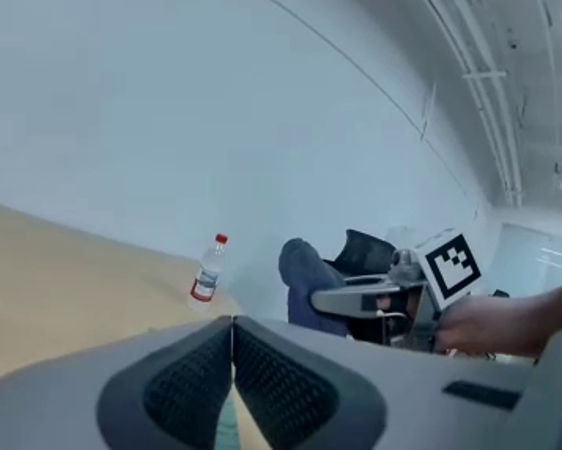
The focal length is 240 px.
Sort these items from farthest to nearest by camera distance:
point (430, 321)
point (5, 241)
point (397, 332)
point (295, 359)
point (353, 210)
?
point (353, 210) > point (5, 241) > point (397, 332) > point (430, 321) > point (295, 359)

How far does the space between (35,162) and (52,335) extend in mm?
770

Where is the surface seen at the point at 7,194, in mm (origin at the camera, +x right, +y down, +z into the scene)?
(-1066, -92, 547)

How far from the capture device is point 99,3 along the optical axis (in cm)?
54.1

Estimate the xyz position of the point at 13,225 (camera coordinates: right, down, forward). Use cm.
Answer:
(-86.6, 3.1, 47.8)

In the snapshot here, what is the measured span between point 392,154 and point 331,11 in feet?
3.345

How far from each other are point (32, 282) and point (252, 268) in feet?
3.195

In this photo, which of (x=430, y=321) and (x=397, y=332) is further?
(x=397, y=332)

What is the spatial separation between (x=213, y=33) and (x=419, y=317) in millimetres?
1192

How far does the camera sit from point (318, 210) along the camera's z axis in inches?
53.97

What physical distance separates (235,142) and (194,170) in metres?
0.230

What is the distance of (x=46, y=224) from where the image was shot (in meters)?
0.624

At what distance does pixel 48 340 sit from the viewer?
0.271 m

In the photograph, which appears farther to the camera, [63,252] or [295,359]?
[63,252]

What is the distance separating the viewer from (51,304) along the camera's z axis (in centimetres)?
34.4

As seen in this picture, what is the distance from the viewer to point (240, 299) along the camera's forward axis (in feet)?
4.089

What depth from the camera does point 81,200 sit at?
73.1cm

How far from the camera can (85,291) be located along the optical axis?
451mm

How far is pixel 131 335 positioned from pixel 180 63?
3.311 feet

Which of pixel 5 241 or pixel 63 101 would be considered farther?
pixel 63 101

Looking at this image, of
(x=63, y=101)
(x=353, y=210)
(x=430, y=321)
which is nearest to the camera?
(x=430, y=321)

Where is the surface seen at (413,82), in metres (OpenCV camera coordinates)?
(1.076, -1.057, 1.609)

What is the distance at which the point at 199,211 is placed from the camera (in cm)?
101.1
